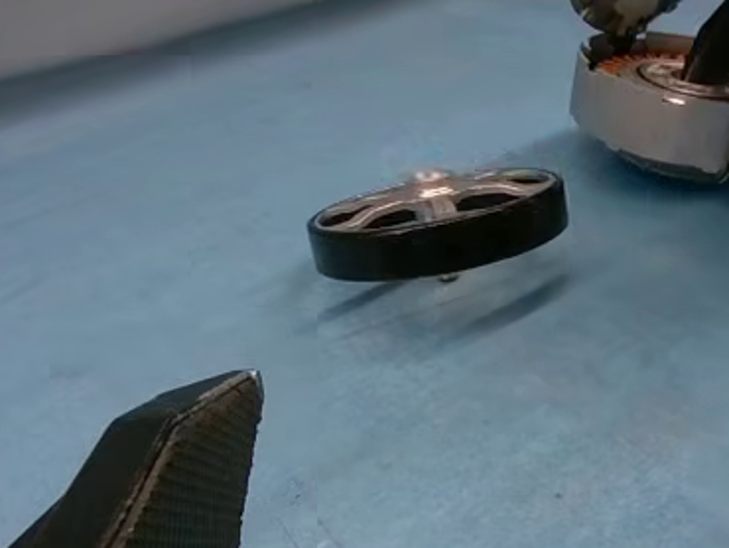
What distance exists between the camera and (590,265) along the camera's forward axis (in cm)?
25.7

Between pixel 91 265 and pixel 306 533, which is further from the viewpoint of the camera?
pixel 91 265

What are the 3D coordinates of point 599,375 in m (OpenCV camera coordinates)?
(0.066, 0.029, 0.212)

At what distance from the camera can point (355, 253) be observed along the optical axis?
0.758 feet

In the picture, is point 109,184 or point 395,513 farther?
point 109,184

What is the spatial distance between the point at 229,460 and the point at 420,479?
0.105 m

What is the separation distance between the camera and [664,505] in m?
0.173

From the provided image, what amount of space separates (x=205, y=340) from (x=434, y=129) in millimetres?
165

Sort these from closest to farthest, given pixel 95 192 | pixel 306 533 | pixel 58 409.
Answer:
pixel 306 533 < pixel 58 409 < pixel 95 192

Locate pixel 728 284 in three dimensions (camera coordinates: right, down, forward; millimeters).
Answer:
(115, 3, 235)

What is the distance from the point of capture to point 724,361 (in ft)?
0.683

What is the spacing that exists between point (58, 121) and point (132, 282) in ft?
0.610

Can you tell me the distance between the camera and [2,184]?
0.382 m

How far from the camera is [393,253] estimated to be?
0.225 meters

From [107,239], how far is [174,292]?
0.057m

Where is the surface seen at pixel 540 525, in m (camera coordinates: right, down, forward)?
(0.040, 0.058, 0.174)

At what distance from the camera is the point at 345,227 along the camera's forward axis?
240 millimetres

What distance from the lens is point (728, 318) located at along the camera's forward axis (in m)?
0.222

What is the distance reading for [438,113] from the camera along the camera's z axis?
382 mm

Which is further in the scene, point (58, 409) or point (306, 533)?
point (58, 409)

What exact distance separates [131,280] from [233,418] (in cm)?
20.9

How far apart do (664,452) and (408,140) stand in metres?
0.212

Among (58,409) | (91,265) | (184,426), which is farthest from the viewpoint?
(91,265)
